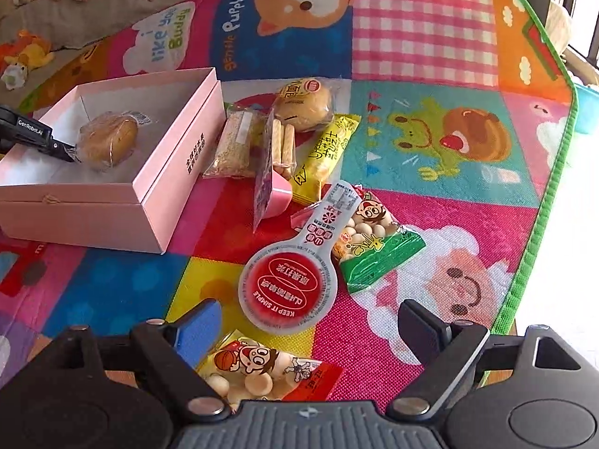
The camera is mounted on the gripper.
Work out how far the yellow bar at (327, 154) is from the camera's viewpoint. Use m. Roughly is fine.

0.30 metres

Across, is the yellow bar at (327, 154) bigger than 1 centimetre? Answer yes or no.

yes

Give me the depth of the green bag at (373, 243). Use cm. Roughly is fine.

23 centimetres

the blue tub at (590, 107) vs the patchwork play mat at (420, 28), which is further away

the blue tub

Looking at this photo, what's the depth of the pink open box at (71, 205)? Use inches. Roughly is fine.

8 inches

